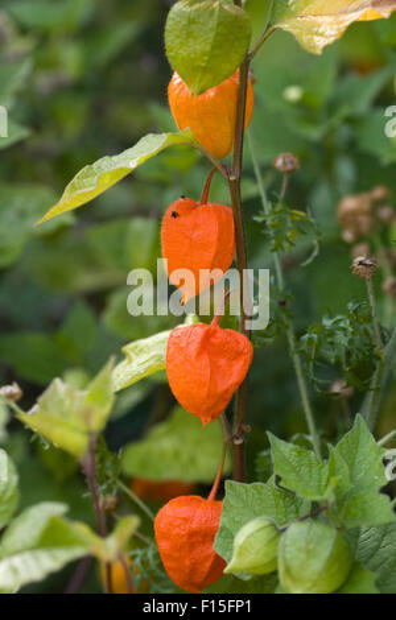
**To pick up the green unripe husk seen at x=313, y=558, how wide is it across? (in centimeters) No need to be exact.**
roughly 4 cm

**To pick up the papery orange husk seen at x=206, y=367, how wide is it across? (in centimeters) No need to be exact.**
roughly 4 cm

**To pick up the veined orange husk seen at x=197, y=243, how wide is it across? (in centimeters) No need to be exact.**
roughly 4 cm

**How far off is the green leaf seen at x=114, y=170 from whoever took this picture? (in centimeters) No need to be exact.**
roughly 55 cm

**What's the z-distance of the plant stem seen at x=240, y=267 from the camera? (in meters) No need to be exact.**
roughly 0.60 m

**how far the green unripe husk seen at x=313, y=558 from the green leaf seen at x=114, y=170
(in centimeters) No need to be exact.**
roughly 20 cm

